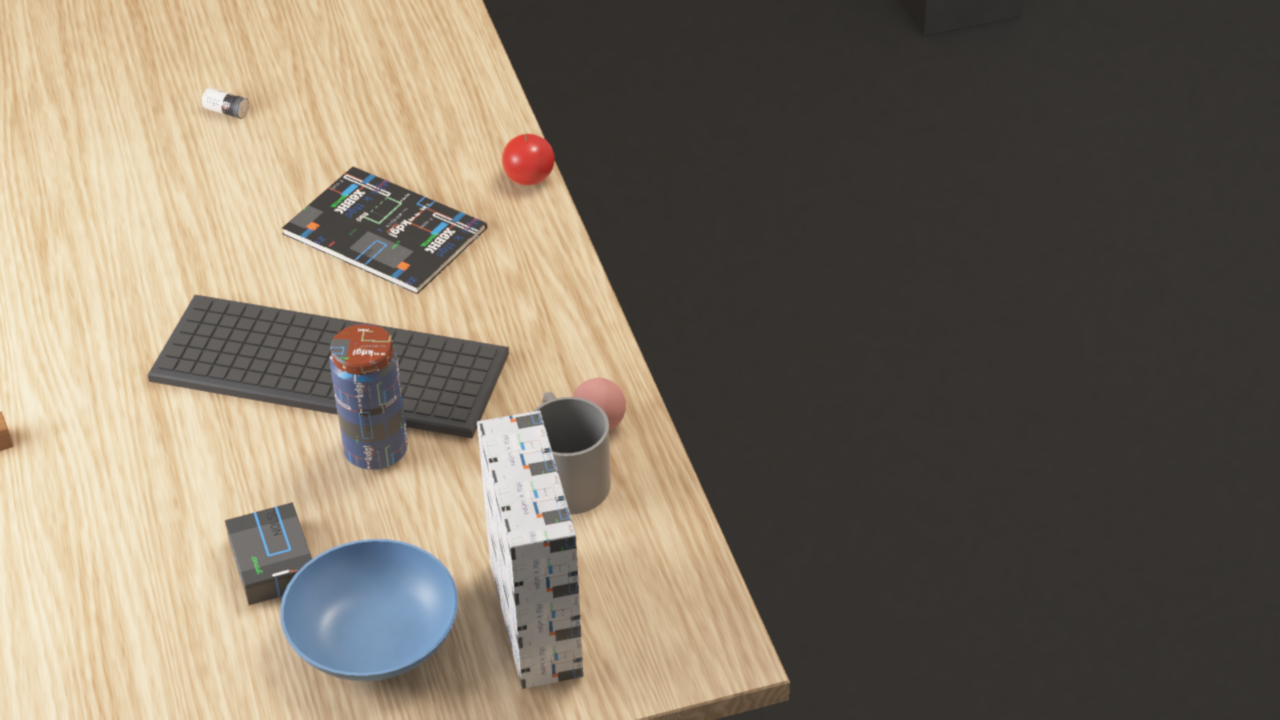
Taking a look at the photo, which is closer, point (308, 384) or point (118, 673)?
point (118, 673)

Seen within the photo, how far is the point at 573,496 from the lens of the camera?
2.259 metres

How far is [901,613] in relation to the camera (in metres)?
3.037

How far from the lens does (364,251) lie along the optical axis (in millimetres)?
2554

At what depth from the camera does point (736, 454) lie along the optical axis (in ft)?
10.669

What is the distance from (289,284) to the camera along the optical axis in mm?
2531

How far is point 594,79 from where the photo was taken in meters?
3.892

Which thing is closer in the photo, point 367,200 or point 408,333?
point 408,333

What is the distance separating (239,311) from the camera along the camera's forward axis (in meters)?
2.475

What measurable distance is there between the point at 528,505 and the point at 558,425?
0.943 ft

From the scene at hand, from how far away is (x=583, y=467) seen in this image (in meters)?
2.234

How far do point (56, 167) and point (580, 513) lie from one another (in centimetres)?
83.5

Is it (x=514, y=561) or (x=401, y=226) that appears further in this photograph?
(x=401, y=226)

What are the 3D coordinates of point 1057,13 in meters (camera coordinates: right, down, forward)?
(0.729, -0.605, 4.009)

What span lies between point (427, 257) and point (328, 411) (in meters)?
0.251

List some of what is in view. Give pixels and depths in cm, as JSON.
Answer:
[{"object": "box", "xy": [267, 550], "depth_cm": 220.9}, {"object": "bowl", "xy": [369, 609], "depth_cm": 218.7}]

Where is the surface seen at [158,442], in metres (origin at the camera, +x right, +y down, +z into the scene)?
(-0.495, 0.085, 2.358)

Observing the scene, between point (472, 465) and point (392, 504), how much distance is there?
3.67 inches
